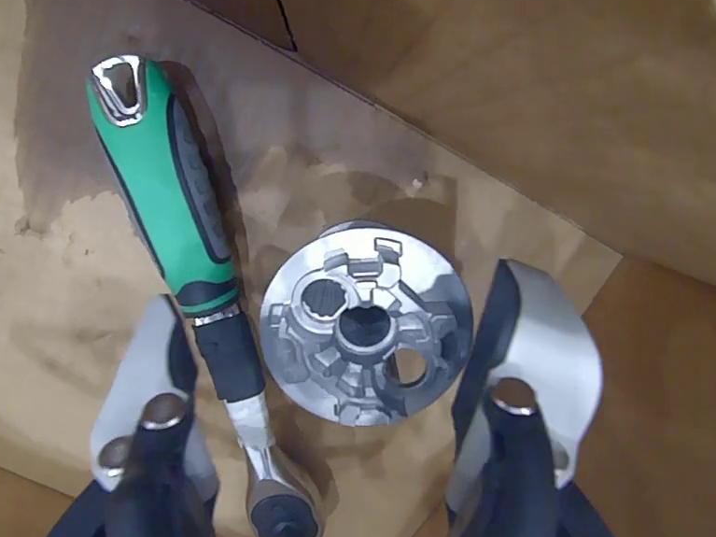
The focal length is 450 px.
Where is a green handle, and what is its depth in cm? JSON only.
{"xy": [138, 117], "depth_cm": 13.4}
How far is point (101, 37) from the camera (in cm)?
14.7
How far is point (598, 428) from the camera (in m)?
0.148
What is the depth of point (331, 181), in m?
0.165
